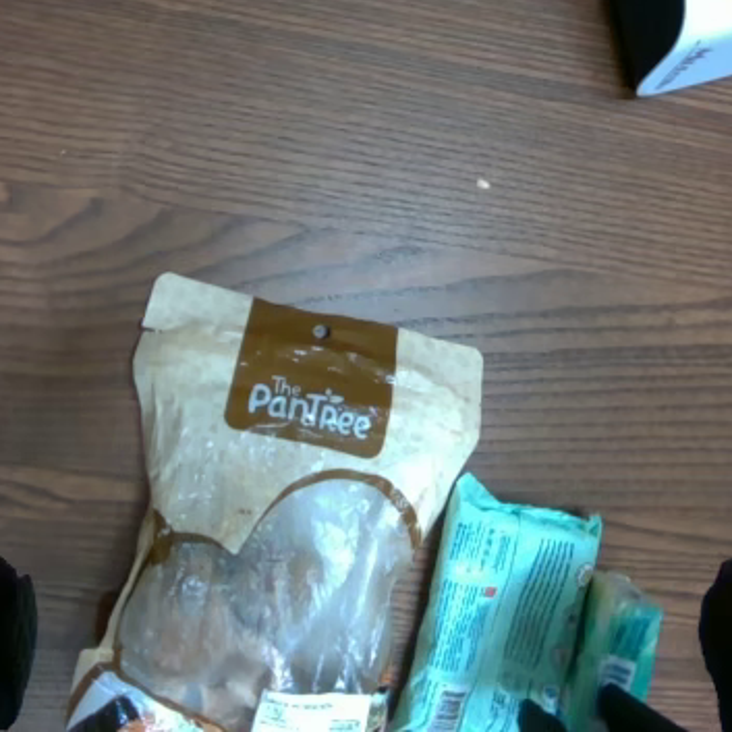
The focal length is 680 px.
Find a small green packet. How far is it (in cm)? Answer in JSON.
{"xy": [623, 616], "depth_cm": 29.0}
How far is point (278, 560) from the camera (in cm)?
28.0
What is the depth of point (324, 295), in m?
0.316
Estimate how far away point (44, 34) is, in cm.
29.4
